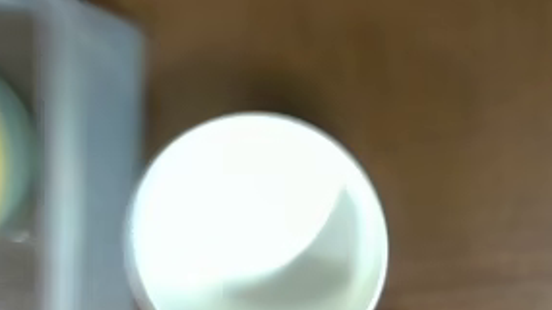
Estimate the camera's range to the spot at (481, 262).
around 0.329 metres

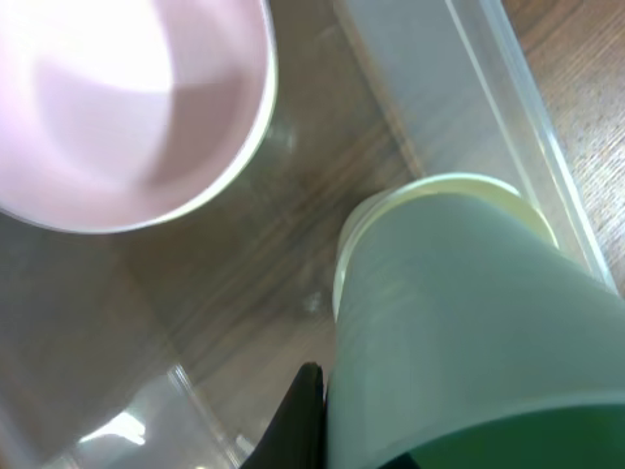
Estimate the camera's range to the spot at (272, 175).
around 0.220 metres

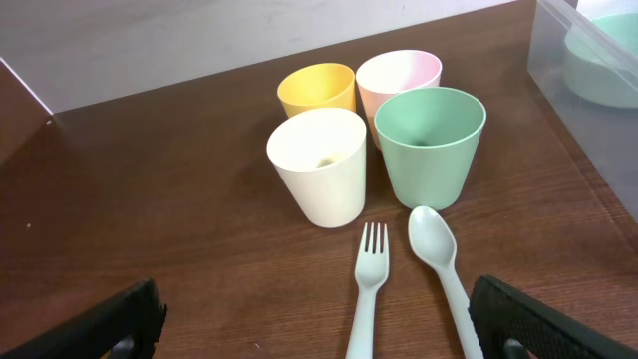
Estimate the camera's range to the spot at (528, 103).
around 0.348 metres

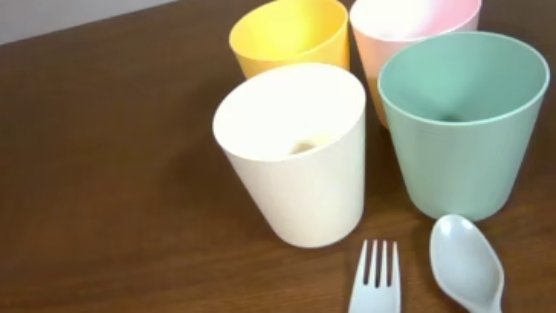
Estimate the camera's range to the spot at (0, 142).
around 0.466 metres

